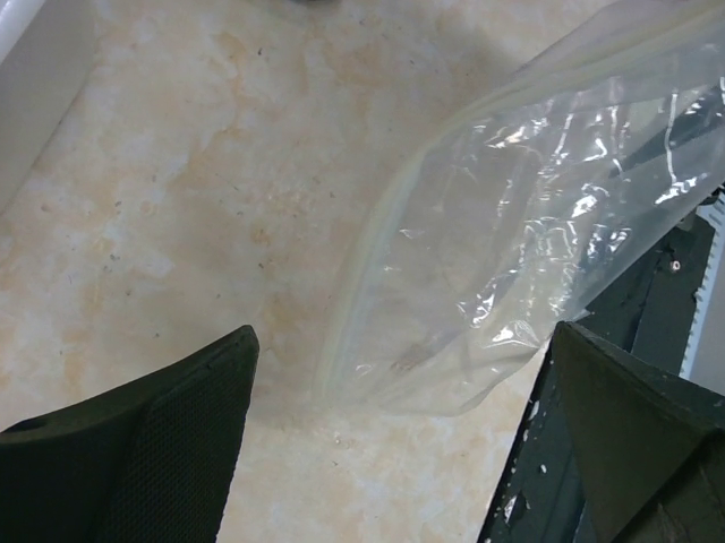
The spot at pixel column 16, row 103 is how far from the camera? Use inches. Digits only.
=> 7.6
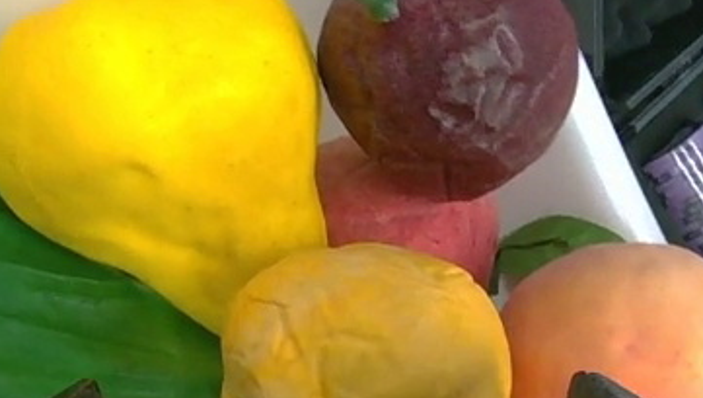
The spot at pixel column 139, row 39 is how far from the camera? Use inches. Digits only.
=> 6.3
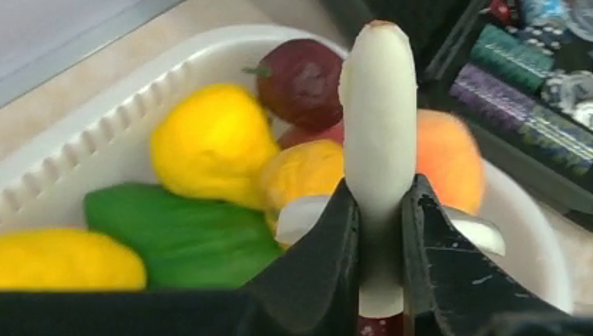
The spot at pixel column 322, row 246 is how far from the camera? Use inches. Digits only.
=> 4.1
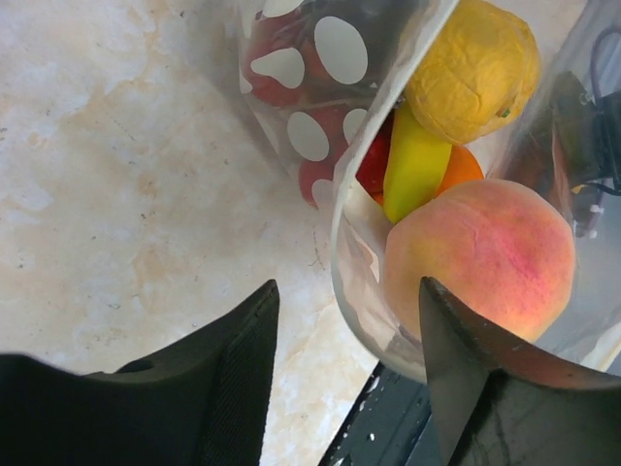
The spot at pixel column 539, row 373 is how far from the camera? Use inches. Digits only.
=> 2.6
